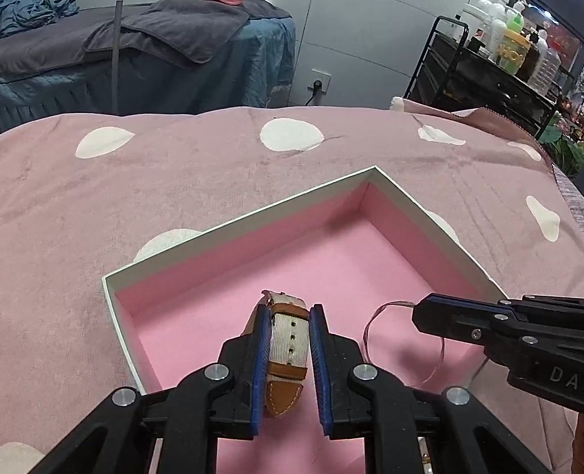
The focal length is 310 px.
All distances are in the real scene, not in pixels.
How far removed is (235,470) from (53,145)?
340mm

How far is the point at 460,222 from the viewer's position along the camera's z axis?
26.3 cm

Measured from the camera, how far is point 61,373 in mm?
128

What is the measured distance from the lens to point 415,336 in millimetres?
189

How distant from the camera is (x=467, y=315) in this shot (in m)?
0.130

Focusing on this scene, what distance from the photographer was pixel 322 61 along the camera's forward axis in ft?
3.747

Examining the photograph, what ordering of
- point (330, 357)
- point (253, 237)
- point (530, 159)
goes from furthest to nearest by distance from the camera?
point (530, 159) > point (253, 237) > point (330, 357)

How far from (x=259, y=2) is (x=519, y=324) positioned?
3.416 feet

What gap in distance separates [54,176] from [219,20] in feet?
1.865

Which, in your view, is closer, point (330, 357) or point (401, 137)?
point (330, 357)

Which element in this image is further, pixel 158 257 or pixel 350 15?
pixel 350 15

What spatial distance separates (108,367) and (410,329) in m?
0.194

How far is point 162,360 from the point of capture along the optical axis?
0.156 meters

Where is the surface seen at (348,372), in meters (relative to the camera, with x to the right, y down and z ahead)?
(0.017, 0.041, 0.084)

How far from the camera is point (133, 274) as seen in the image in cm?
14.5

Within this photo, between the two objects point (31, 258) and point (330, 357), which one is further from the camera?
point (31, 258)

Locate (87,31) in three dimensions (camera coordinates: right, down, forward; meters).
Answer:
(-0.549, -0.556, 0.541)

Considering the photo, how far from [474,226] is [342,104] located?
115.9 cm

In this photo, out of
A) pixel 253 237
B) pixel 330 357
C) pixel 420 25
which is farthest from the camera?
pixel 420 25

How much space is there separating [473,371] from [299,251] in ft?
0.512

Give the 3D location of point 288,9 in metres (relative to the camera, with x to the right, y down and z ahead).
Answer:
(-0.012, -0.936, 1.001)

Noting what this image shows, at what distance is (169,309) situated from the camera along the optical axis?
0.176 metres

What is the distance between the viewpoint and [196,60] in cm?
58.4
